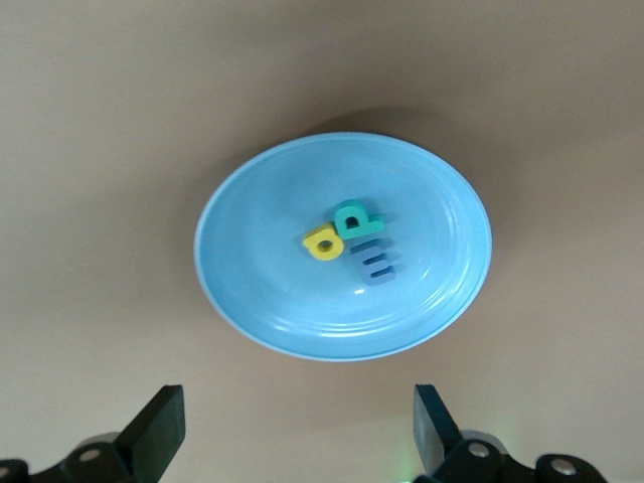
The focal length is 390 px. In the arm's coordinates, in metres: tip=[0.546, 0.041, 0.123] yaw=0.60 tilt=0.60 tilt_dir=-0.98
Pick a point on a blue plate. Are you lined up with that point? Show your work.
Blue plate: at (309, 307)
Where the gripper would land if lowered straight down: (309, 220)
Gap right in the picture ≈ -0.004 m
Gap up in the picture ≈ -0.080 m
Picture right, in the arm's axes = (cos(yaw), sin(yaw)) = (cos(0.60), sin(0.60)) = (0.825, 0.565)
Picture up, in the arm's axes = (-sin(yaw), cos(yaw)) = (-0.565, 0.825)
Move = gap right · picture right + gap up · picture up = -0.004 · (0.825, 0.565) + (-0.080) · (-0.565, 0.825) = (0.042, -0.068) m
Target = tip + move = (0.546, 0.041) + (0.042, -0.068) = (0.588, -0.027) m
Distance to move = √(0.042² + (-0.068)²) = 0.080 m
Lined up (within 0.02 m)? 0.080 ≥ 0.02, so no
